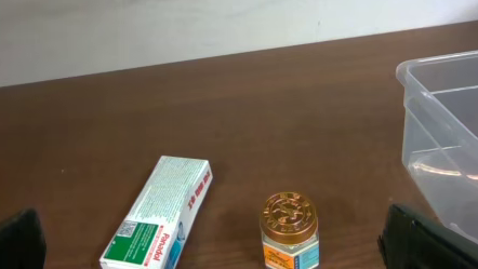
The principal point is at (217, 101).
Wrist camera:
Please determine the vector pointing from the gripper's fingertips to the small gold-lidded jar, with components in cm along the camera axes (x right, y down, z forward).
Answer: (5.0, 4.3, 14.6)
